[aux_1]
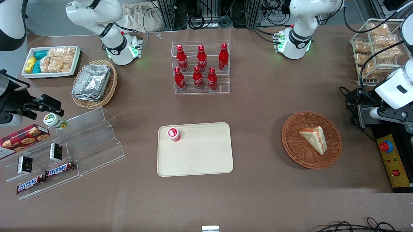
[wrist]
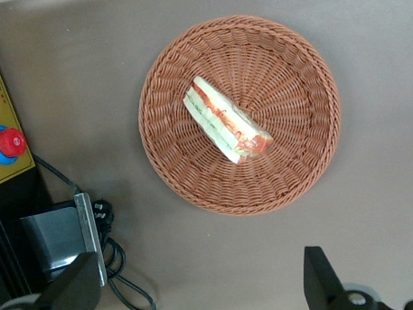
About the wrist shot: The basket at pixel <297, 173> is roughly 29.1 centimetres across.
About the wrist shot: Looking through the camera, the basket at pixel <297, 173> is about 54.5 centimetres away.
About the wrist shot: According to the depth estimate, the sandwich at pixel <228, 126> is 45.3 centimetres from the camera.
